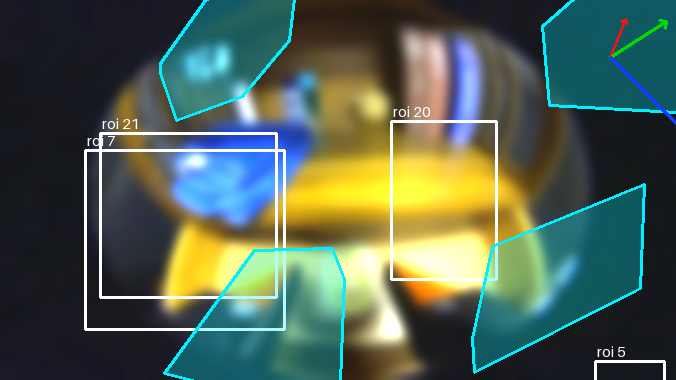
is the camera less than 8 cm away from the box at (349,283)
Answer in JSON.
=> {"answer": false}
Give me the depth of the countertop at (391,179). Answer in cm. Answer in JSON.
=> {"answer_cm": 19.0}
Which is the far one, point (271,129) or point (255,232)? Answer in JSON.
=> {"answer": "point (255,232)"}
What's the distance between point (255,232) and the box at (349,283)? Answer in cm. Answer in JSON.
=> {"answer_cm": 19.4}
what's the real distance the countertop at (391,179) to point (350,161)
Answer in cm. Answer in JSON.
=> {"answer_cm": 6.4}
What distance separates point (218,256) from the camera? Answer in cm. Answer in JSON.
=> {"answer_cm": 23.2}
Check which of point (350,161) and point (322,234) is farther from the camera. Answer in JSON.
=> {"answer": "point (322,234)"}
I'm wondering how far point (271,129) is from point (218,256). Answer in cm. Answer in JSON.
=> {"answer_cm": 26.1}
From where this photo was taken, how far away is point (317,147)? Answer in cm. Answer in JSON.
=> {"answer_cm": 26.6}
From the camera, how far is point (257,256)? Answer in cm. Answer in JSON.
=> {"answer_cm": 24.6}
